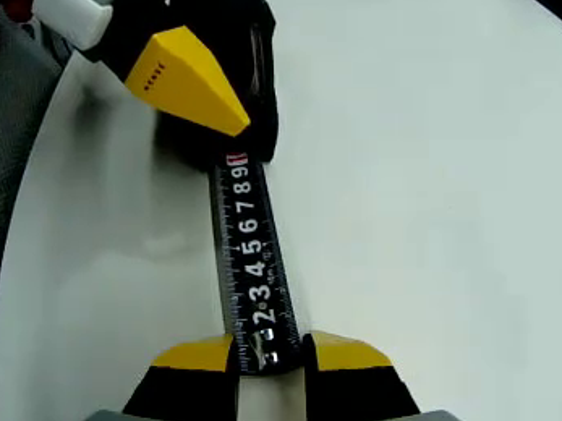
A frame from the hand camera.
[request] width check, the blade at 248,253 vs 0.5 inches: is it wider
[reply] yes
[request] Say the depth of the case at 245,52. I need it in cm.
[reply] 13.9 centimeters
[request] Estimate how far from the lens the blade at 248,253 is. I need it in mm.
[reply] 135 millimeters
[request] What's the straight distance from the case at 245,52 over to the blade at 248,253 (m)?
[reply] 0.083 meters
